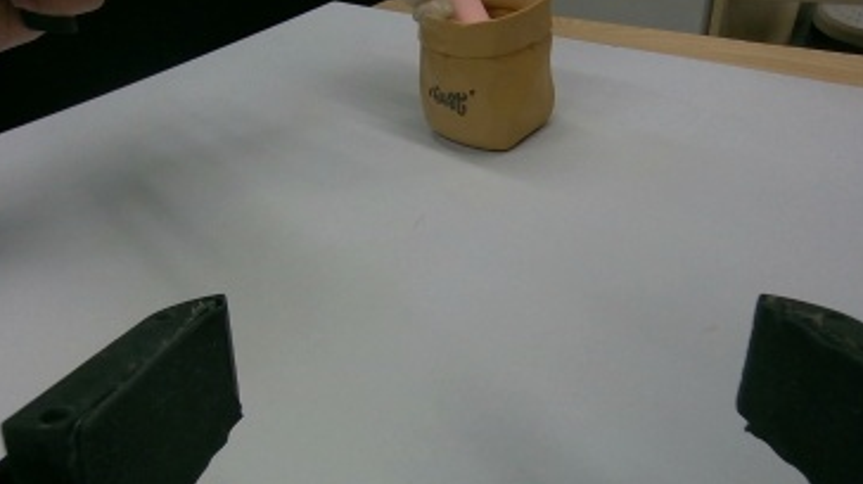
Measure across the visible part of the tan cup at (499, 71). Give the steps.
Actual size ≈ 7.6 cm
Endpoints: (420, 71), (548, 71)
Size in pixels = 548 - 420 = 128 px
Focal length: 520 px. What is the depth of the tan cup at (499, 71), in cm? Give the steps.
Depth = focal length × actual size / size in pixels = 520 × 7.6 / 128 = 30.9 cm
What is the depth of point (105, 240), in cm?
32.0
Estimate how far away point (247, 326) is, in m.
0.24
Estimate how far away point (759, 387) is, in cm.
8.3
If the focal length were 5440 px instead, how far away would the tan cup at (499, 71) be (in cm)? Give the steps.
Depth = focal length × actual size / size in pixels = 5440 × 7.6 / 128 = 323.0 cm
